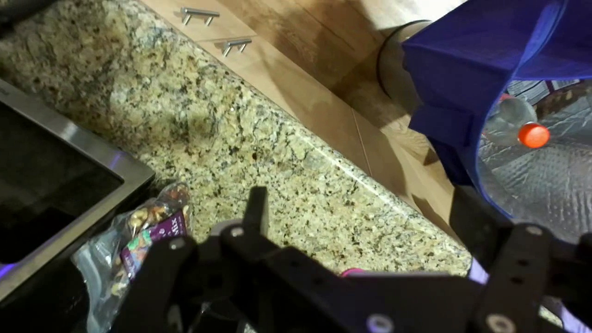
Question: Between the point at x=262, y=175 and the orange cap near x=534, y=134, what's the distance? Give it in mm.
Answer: approx 373 mm

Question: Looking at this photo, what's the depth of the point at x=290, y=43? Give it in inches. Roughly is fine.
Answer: About 49 in.

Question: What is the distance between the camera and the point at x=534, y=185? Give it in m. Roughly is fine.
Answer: 0.53 m or so.

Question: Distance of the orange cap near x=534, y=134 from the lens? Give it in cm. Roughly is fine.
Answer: Somewhere near 44 cm.

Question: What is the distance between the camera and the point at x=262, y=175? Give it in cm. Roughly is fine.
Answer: Depth: 52 cm.

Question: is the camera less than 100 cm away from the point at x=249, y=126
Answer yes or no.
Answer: Yes

